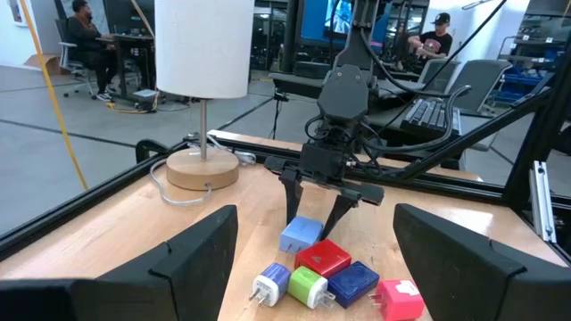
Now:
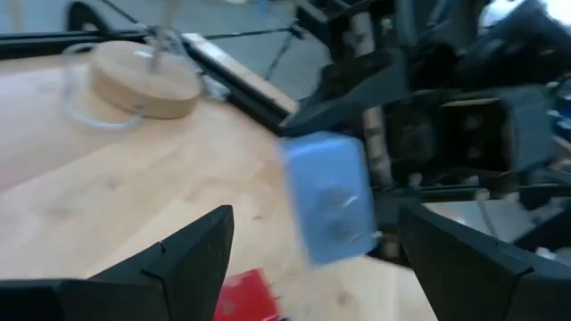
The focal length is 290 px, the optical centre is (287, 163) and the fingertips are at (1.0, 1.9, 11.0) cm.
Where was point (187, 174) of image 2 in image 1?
[255, 211]
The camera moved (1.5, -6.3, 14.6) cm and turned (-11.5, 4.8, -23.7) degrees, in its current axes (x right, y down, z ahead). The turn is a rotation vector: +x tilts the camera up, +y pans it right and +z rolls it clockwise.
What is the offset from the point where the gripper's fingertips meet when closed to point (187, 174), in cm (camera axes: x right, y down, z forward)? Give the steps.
Match in image 1: (255, 211)
Lens distortion: small
Without the rotation = (255, 211) rotated by (11.5, -4.8, 23.7) degrees = (226, 132)
Parallax in y = 132 − 174 = -42 px
Pixels from centre = 132 − 163 = -31 px
Depth = (focal length × move down − pixels from centre × move ahead) / parallax = (290 × (-6.3) − (-31) × 14.6) / (-42) = (-1827 − (-452.6)) / (-42) = -1374.4 / (-42) = 32.7 cm
Right of the camera = (x − centre x) × depth / focal length = (187 − 287) × 32.7 / 290 = -11.3 cm
Down from the camera = (y − centre y) × depth / focal length = (174 − 163) × 32.7 / 290 = 1.2 cm
From the fingertips = (right, down, depth) − fingertips = (-11.3, 1.2, 32.7) − (1.0, 1.9, 11.0) = (-12.3, -0.7, 21.7) cm
Between the fingers? no
